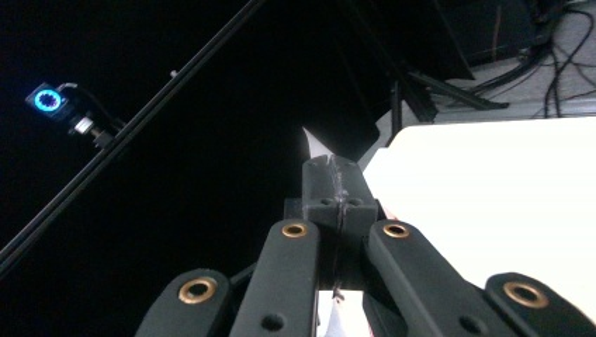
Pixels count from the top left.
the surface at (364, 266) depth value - 7.9 centimeters
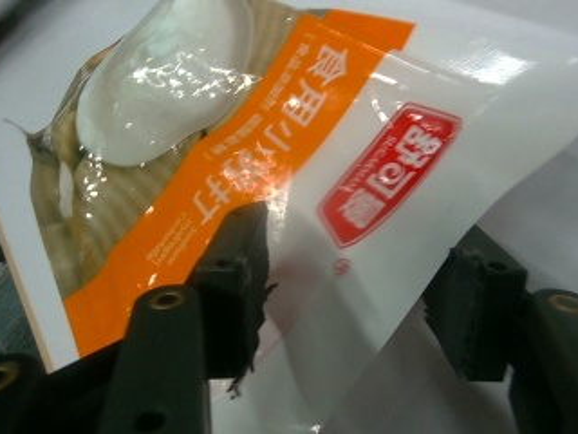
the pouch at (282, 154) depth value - 13.5 centimeters
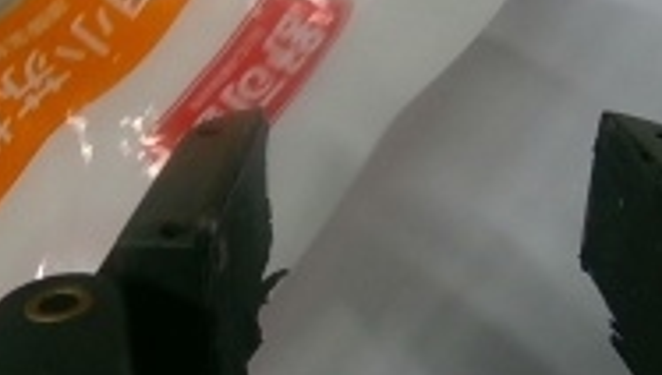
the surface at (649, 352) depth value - 8.2 centimeters
